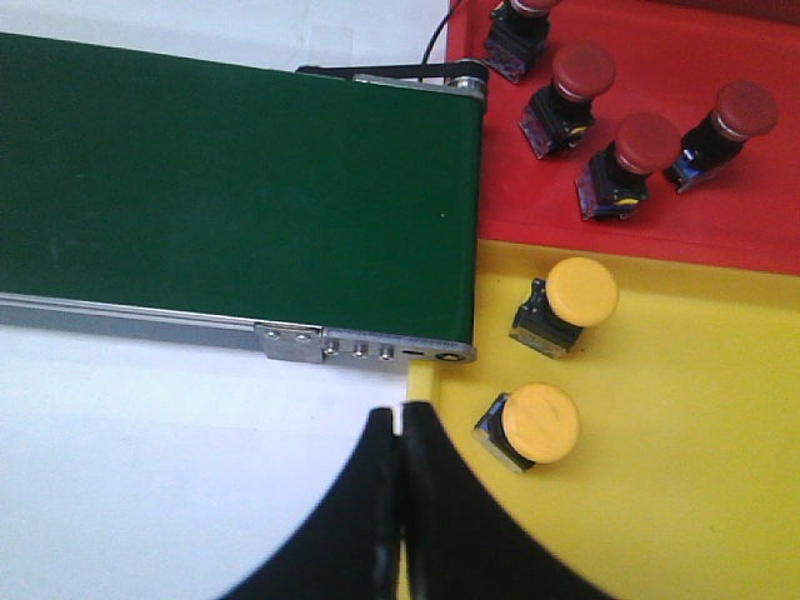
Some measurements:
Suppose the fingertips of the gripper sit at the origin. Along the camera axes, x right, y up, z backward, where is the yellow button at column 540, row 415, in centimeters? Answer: (6.7, -3.1, -18.1)
